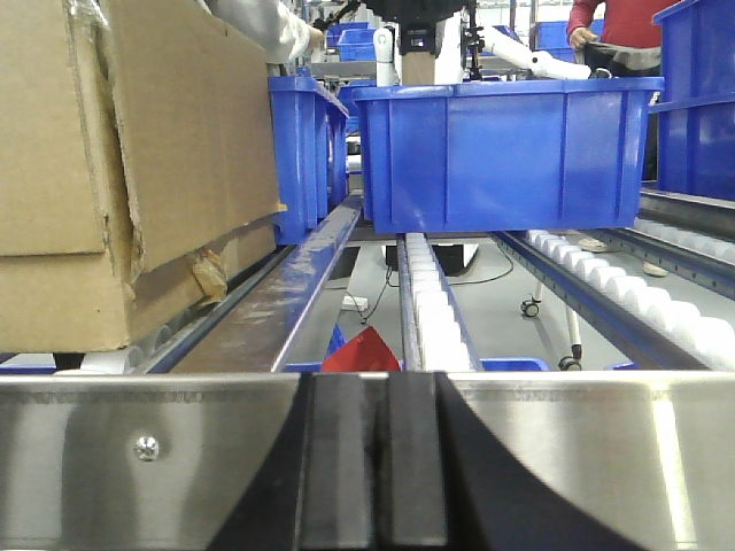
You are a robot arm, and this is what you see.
(1) Work out how far the carton near [198, 126] is from the camera's viewpoint. Tell me briefly.
Solution: Depth: 375 millimeters.
(2) Work out how far the point at [140, 417] is from the camera's viewpoint. Tell me briefly.
Solution: Depth: 208 millimeters.
(3) Work out how far the point at [185, 131] is from the camera's viewpoint. Tell me briefly.
Solution: Depth: 354 millimeters.
